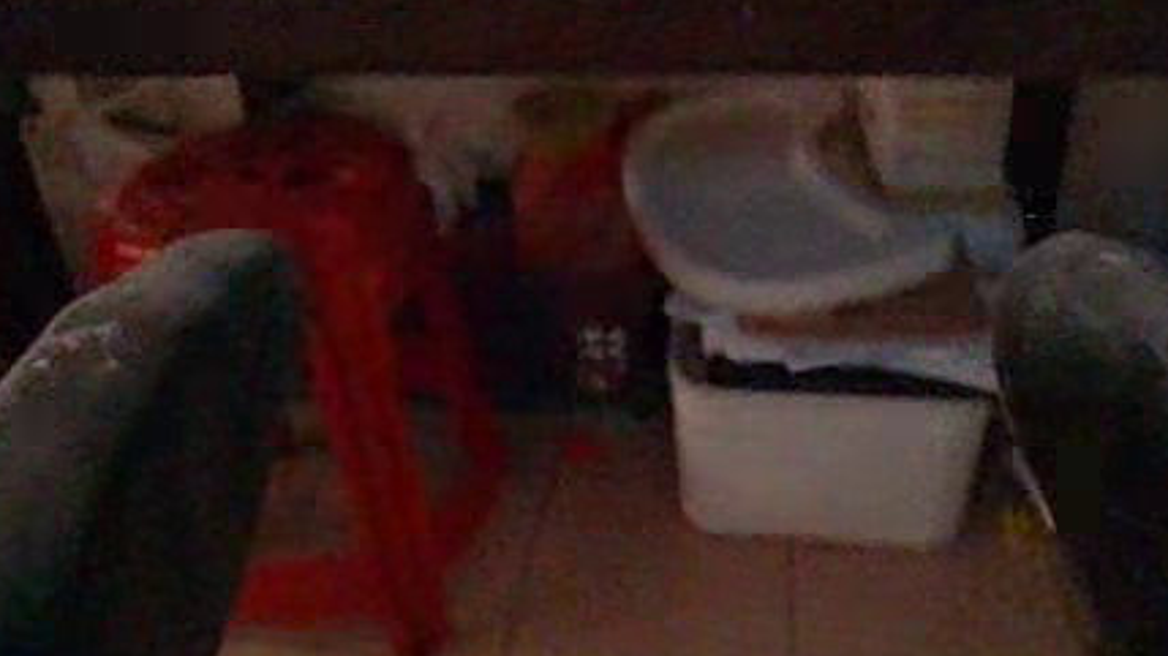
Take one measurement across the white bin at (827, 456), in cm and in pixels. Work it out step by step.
Real span: about 29.7 cm
Edge pixels: (674, 434), (973, 478)
Apparent span = sqrt((973 - 674)^2 + (478 - 434)^2) = 302 px
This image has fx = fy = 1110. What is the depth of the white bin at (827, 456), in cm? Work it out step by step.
Depth = focal length * real span / apparent span = 1110 * 29.7 / 302 = 109.2 cm
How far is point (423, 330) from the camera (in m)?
1.138
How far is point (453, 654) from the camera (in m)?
1.063
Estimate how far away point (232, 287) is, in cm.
8.5
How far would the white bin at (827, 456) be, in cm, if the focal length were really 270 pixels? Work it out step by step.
Depth = focal length * real span / apparent span = 270 * 29.7 / 302 = 26.6 cm
